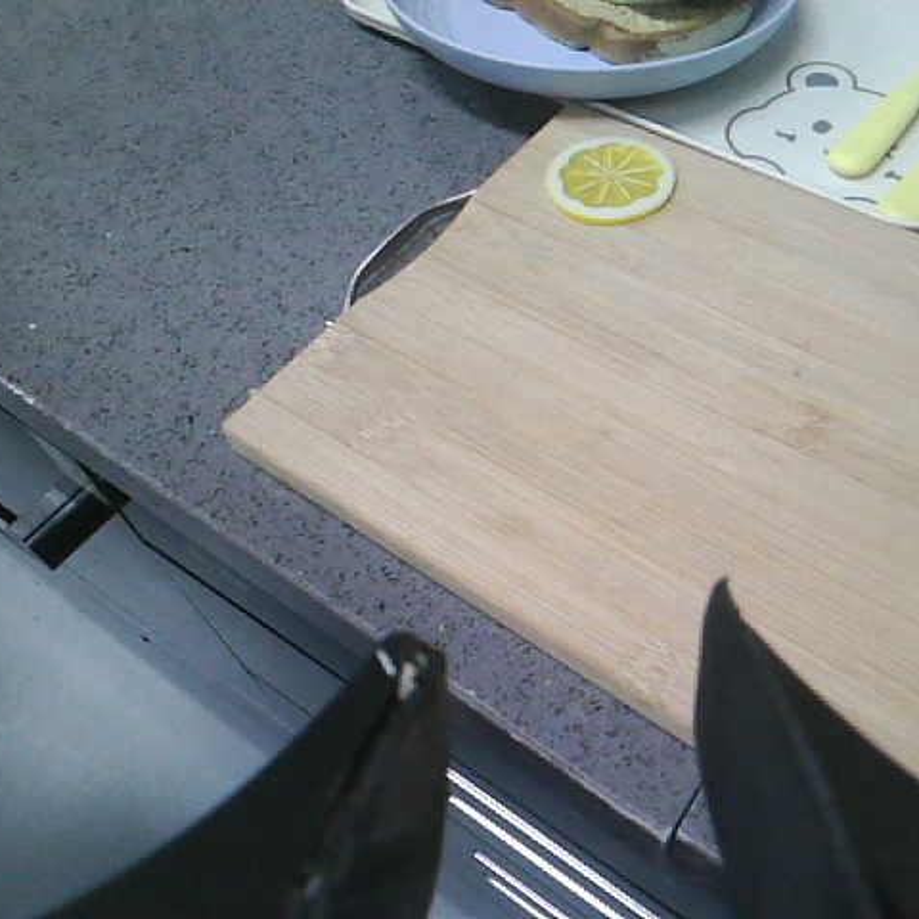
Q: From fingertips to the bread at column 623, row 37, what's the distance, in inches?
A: 16.6 in
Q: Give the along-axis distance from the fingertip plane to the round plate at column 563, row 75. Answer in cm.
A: 37.9 cm
